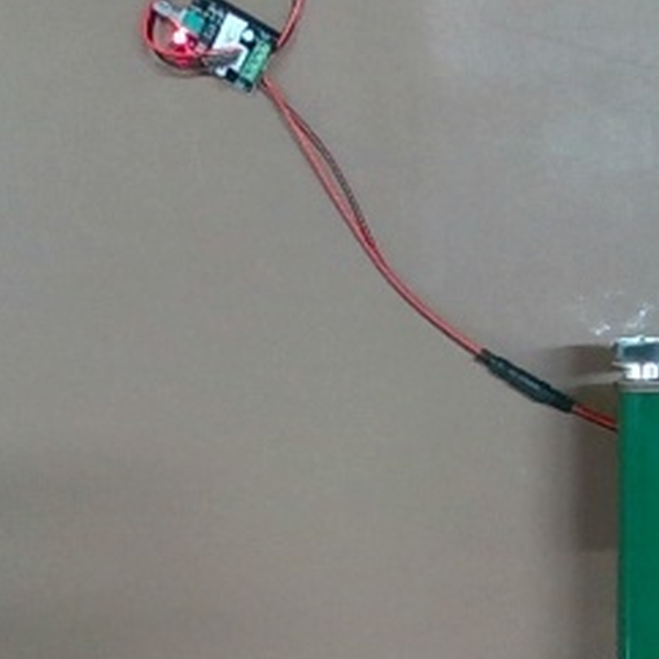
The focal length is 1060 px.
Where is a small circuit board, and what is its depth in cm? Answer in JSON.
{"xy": [213, 23], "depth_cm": 54.8}
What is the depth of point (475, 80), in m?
0.564
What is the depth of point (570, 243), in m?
0.579
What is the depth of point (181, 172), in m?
0.570
